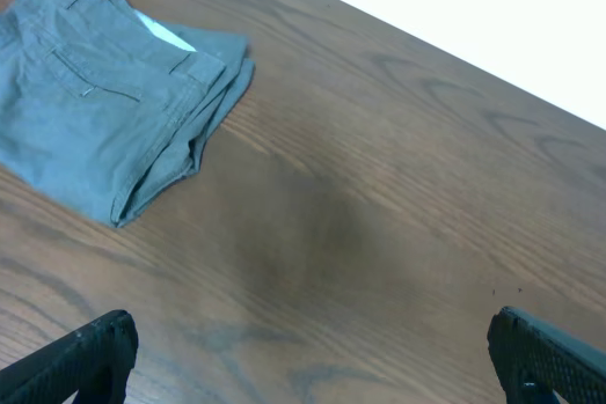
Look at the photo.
- the shorts at pixel (88, 103) from gripper fingertips: 17.0 in
